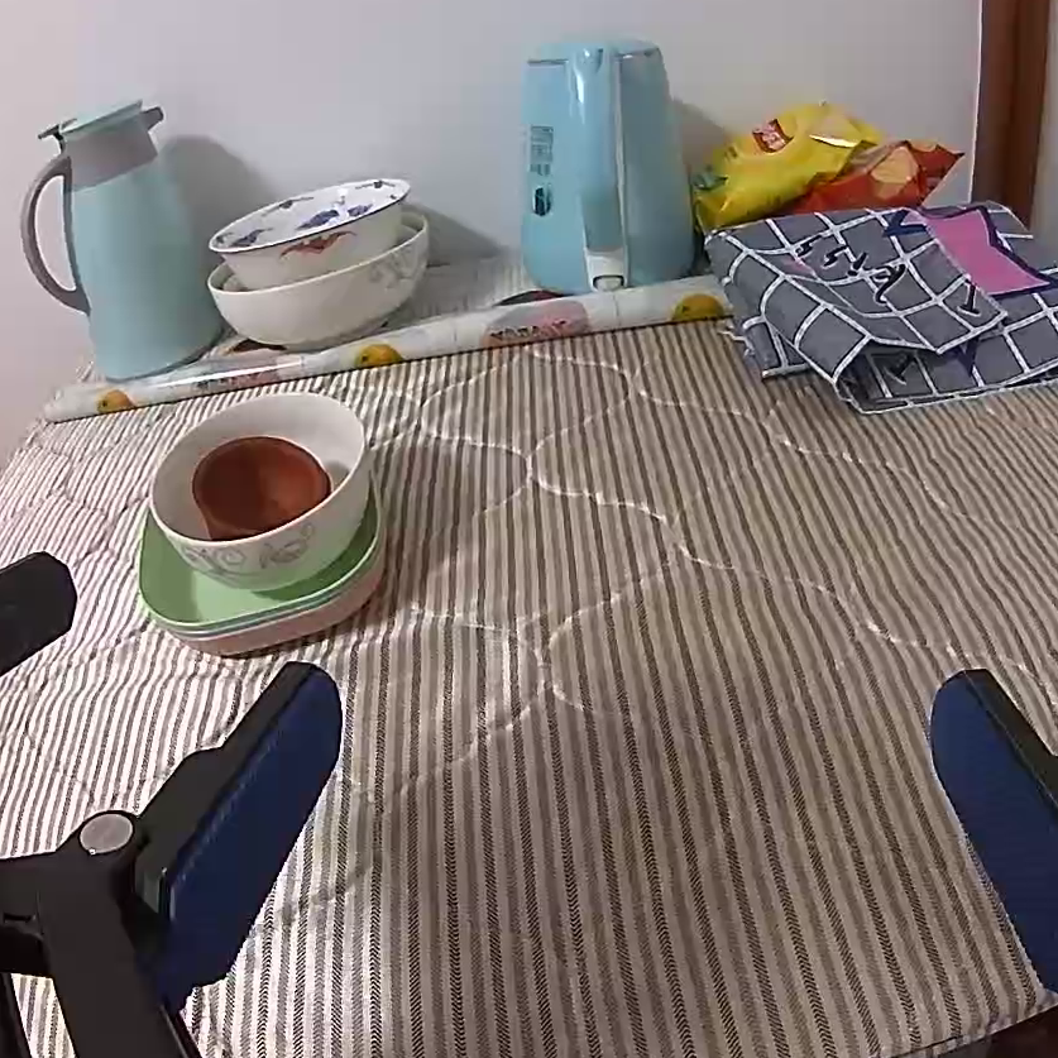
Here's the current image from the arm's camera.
Prompt: Suppose the white ceramic bowl @ column 316, row 422 gets bumped leftward in the photo. Does that move it toward the centre?
Response: No.

Prompt: If the image were rotated a full 360 degrees, which side would the brown bowl @ column 253, row 484 be on, left or right?
Response: Left.

Prompt: Is it false that the white ceramic bowl @ column 316, row 422 sits right of the photo's centre?
Response: Yes.

